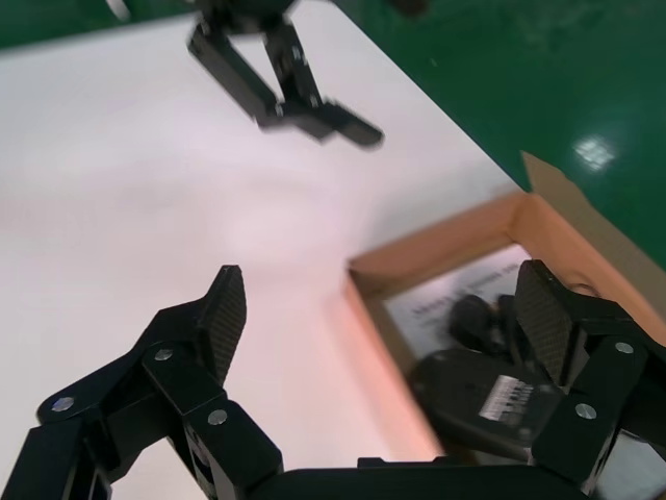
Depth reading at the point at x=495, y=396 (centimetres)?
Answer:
Approximately 29 cm
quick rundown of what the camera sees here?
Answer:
An open cardboard box sits on a white table, with some black items and a printed sheet inside. Black gripper fingers are in the foreground and another black robot arm or gripper is at the top. The floor beyond the table is green.
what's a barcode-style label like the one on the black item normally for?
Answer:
scanning to identify the item
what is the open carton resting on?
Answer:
a white table
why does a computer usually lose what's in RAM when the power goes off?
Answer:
Ordinary RAM is volatile, so it needs power to hold its data.
